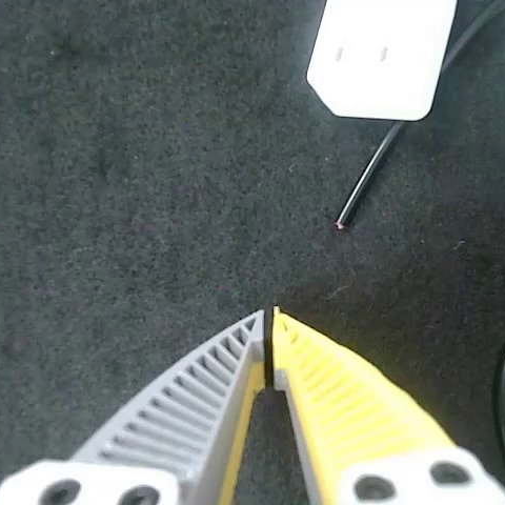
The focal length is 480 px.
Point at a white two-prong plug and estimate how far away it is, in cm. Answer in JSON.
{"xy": [376, 62], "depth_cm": 12.0}
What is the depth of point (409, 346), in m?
0.13
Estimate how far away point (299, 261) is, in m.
0.14
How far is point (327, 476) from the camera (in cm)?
7.7
